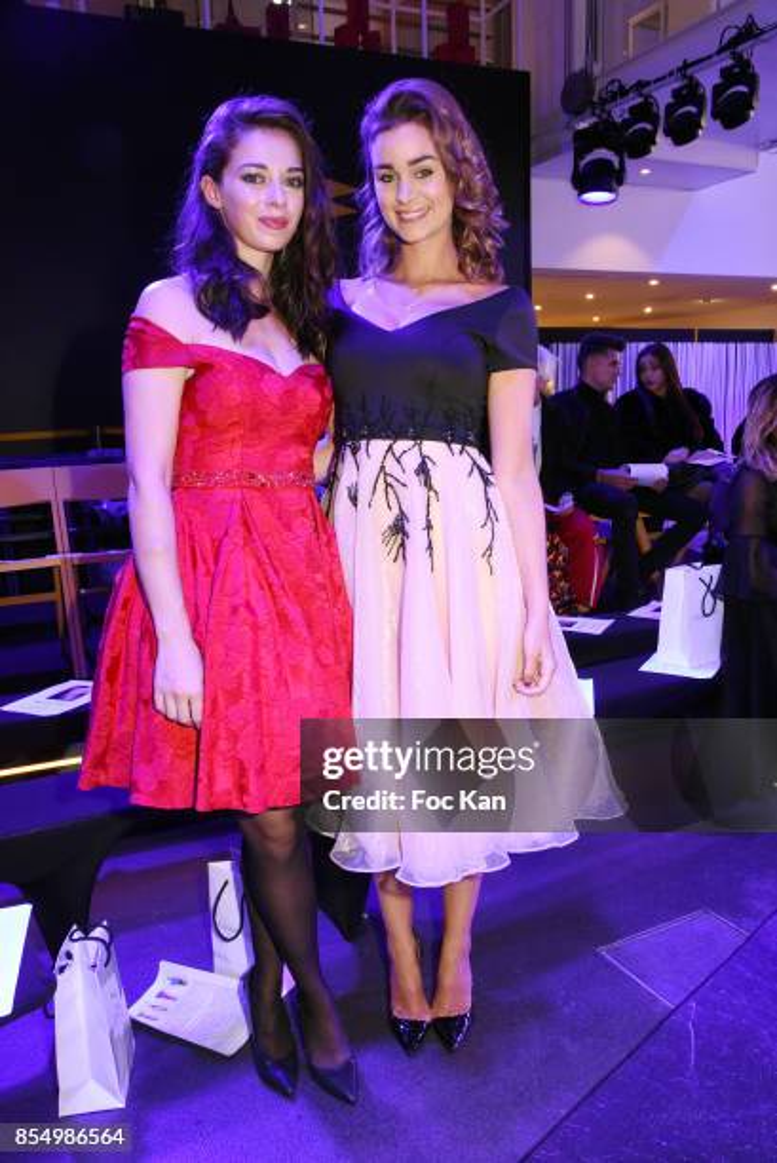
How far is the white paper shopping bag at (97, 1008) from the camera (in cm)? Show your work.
Endpoints: (85, 932), (97, 1113)
Real size ≈ 31.6 cm
Size in the image = √((97 − 85)² + (1113 − 932)²) = 181 px
Focal length ≈ 910 px
Distance from the camera = focal length × real size ÷ size in the image = 910 × 31.6 ÷ 181 = 158.9 cm
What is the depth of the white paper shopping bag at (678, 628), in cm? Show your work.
Endpoints: (683, 564), (683, 678)
Real size ≈ 33.5 cm
Size in the image = 678 − 564 = 114 px
Distance from the camera = focal length × real size ÷ size in the image = 910 × 33.5 ÷ 114 = 267.4 cm
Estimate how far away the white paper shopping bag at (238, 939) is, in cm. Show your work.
Endpoints: (219, 859), (284, 996)
Real size ≈ 31.9 cm
Size in the image = √((284 − 219)² + (996 − 859)²) = 152 px
Distance from the camera = focal length × real size ÷ size in the image = 910 × 31.9 ÷ 152 = 191.0 cm
